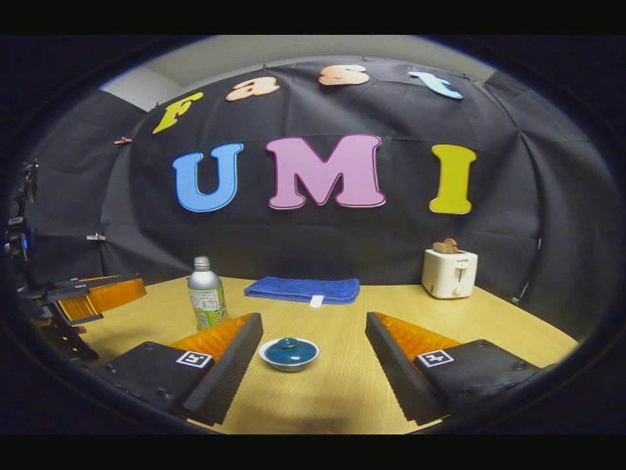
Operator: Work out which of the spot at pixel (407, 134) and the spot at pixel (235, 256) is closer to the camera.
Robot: The spot at pixel (407, 134)
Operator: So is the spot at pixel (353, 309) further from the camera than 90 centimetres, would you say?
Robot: No
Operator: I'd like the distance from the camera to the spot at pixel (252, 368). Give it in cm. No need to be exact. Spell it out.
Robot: Twenty-two centimetres
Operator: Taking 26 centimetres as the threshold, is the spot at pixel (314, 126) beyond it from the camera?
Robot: Yes
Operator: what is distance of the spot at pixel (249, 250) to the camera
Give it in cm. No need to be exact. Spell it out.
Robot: Sixty-seven centimetres
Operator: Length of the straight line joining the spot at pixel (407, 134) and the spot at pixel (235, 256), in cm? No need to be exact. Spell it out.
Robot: Seventy-seven centimetres
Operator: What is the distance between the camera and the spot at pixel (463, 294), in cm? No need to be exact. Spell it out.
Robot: Forty-one centimetres
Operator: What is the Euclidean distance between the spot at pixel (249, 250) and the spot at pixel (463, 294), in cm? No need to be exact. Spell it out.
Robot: Seventy-two centimetres
